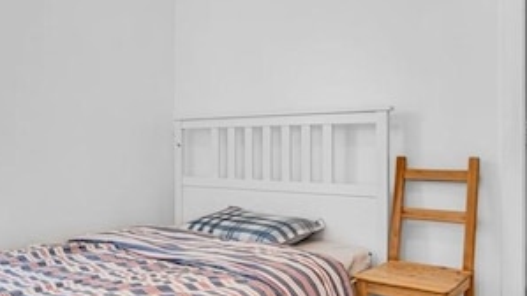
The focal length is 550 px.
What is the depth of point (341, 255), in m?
2.658
